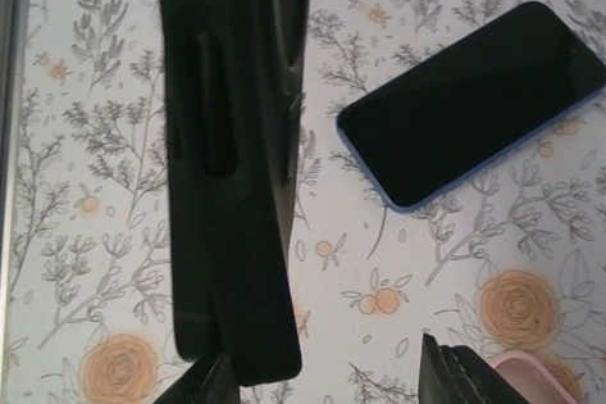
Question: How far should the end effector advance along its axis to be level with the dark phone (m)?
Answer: Approximately 0.229 metres.

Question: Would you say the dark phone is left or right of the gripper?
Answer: Right.

